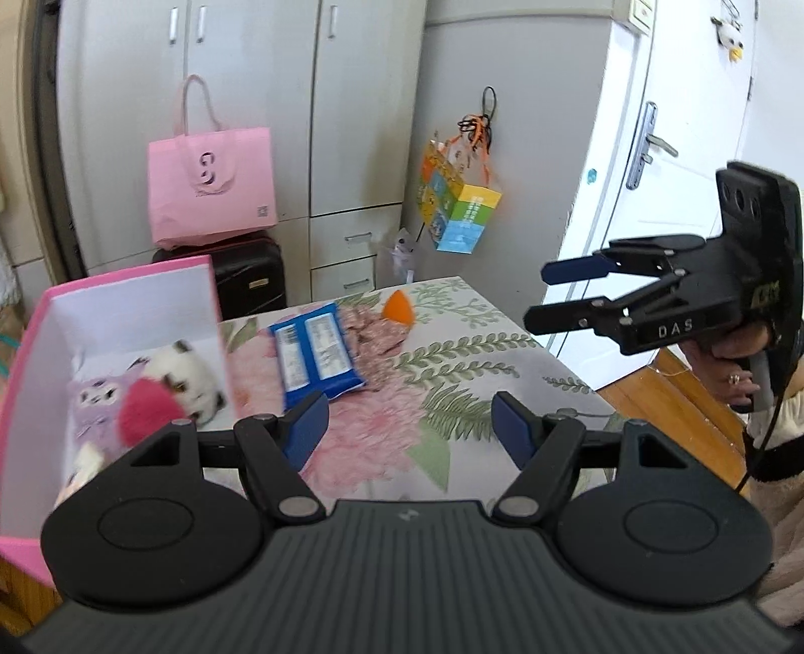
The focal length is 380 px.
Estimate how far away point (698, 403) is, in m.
1.277
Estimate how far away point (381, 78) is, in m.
0.963
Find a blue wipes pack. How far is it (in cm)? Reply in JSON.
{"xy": [314, 352], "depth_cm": 38.0}
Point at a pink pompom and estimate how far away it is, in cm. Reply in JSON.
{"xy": [146, 408], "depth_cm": 22.2}
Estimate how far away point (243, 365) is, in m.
0.381
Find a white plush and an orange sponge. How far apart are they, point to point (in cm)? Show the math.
White plush: at (186, 375), depth ≈ 27.1 cm
Orange sponge: at (400, 307), depth ≈ 44.4 cm
Offset across the image ≈ 18.5 cm
Depth offset = 44.4 − 27.1 = 17.3 cm
Total distance = √(offset across the image² + depth offset²) = √(18.5² + 17.3²) = 25.3 cm
